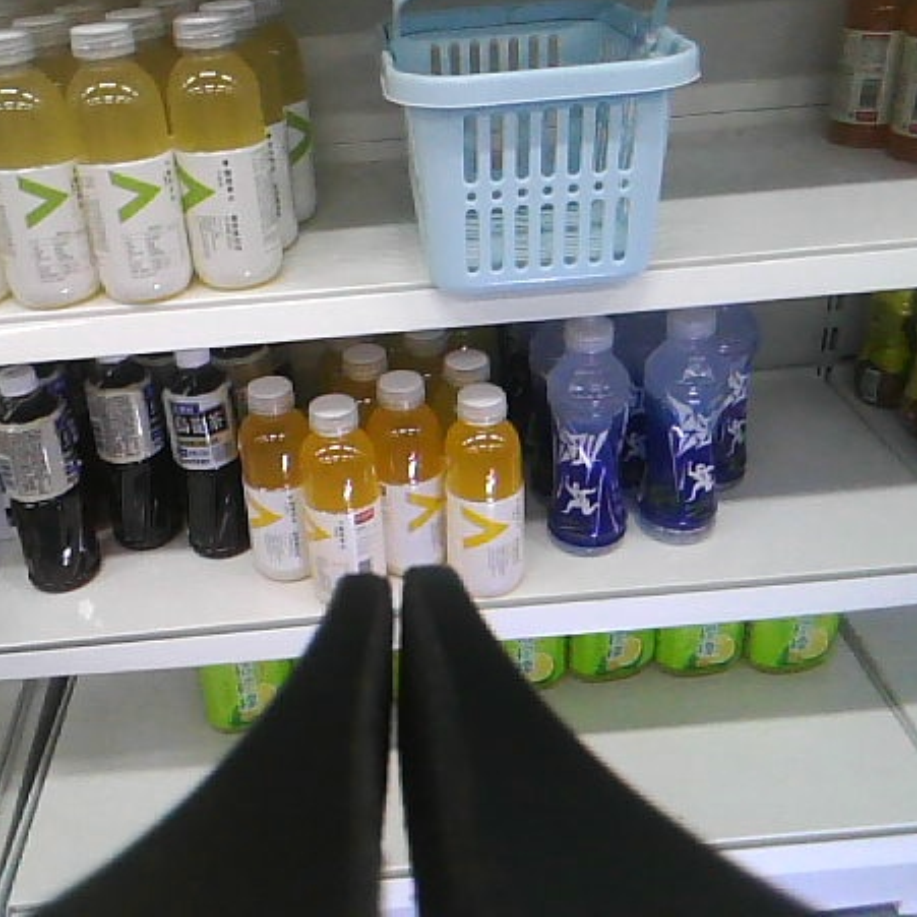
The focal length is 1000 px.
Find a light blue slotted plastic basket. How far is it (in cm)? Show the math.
Location: (533, 102)
Opposite edges: (406, 133), (667, 109)
Size in pixels = √((667 - 406)² + (133 - 109)²) = 262 px
True size ≈ 16.1 cm
Depth = focal length · true size / size in pixels = 1000 · 16.1 / 262 = 61.5 cm
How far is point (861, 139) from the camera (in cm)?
92.5
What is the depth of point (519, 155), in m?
0.631
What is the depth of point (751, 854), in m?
0.913
